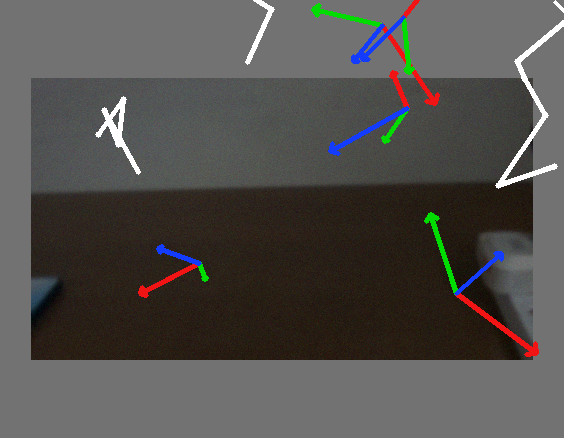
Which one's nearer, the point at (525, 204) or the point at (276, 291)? The point at (276, 291)
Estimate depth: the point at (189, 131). About 61.8 centimetres
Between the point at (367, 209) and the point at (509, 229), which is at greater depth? The point at (367, 209)
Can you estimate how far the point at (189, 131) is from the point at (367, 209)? About 27.0 centimetres
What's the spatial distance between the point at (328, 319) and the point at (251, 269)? About 11.3 centimetres
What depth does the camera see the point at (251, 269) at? About 44.9 centimetres
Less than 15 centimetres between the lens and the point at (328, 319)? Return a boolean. False
